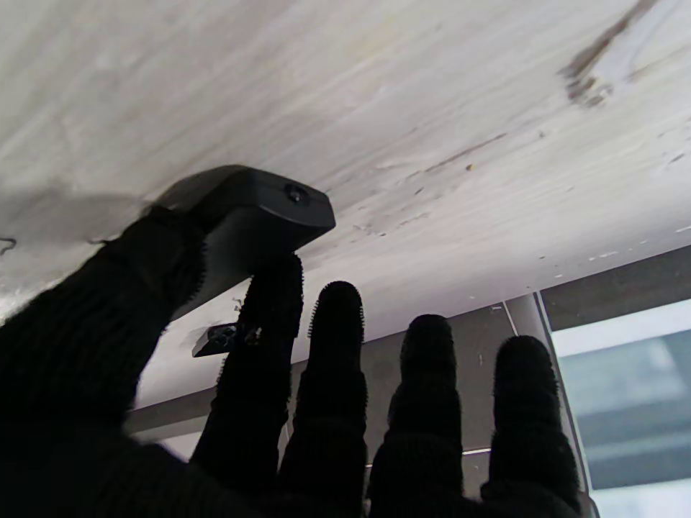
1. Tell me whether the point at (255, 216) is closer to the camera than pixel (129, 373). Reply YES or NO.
NO.
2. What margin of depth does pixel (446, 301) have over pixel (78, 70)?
Measured from the camera, pixel (446, 301) sits behind pixel (78, 70) by 29.2 cm.
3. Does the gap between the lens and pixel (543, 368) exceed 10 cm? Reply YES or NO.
YES.
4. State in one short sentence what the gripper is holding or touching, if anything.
It seems to be gripping a black, smooth-sided object with a small round feature on its end.
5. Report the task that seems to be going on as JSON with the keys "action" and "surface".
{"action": "grasping or placing a black object", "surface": "whitish wood-grained surface"}
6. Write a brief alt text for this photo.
Black hand at a pale wooden surface
